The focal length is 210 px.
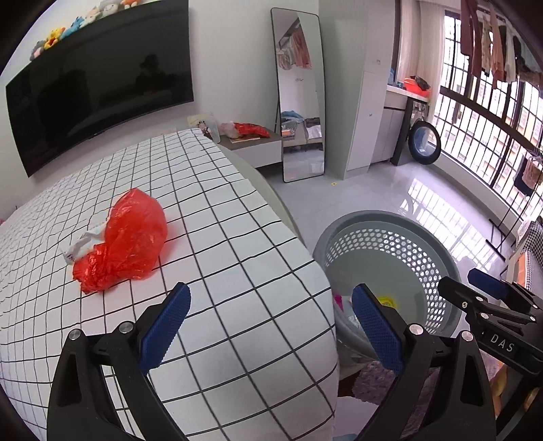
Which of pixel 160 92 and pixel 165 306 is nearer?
pixel 165 306

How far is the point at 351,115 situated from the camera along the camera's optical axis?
1.36m

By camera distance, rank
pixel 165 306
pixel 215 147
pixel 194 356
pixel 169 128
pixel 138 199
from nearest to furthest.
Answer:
pixel 165 306
pixel 194 356
pixel 138 199
pixel 215 147
pixel 169 128

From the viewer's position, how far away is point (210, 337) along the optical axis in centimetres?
17.3

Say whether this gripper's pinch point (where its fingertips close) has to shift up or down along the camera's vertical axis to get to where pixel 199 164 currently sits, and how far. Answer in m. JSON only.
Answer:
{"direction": "up", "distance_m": 0.167}

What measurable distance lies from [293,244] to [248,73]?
145.9 cm

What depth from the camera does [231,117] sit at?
53.95 inches

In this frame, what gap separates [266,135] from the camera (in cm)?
140.0

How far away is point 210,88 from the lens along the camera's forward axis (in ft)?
3.75

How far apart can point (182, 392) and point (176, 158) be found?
0.46 metres

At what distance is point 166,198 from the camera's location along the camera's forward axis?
325 mm

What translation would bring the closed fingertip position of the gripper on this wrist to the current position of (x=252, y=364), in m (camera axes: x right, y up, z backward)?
(-0.017, -0.088, -0.025)

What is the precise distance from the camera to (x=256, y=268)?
0.23 metres

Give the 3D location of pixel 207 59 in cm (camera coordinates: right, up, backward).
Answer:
(-41.7, 110.0, -98.2)

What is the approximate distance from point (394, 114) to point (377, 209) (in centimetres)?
106.1

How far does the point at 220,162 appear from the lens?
0.41 meters

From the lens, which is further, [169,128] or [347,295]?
[169,128]

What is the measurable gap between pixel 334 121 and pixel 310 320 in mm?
1714

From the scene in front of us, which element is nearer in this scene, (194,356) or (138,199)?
(194,356)

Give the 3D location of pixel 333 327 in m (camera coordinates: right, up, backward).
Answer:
(0.063, -0.103, -0.189)

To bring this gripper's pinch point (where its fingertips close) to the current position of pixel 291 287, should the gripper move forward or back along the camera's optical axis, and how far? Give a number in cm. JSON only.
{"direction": "forward", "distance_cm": 8.3}

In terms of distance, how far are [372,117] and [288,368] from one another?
72.14 inches

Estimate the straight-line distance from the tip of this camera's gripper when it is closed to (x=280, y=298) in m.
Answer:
0.08

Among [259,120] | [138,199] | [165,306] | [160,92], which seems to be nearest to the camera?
[165,306]

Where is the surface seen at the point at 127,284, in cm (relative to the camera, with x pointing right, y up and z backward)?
(-17.9, -7.1, -20.6)

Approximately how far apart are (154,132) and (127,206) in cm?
132.4

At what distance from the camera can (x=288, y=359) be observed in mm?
160
